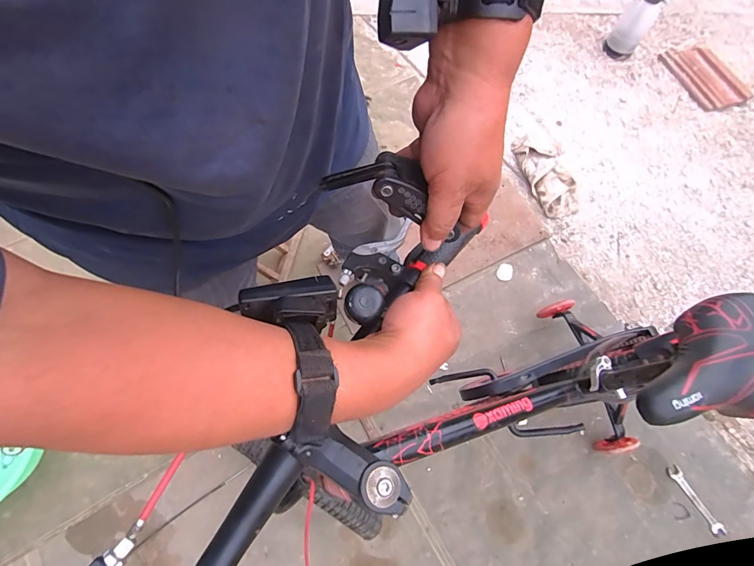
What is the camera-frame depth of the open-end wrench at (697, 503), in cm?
97.4
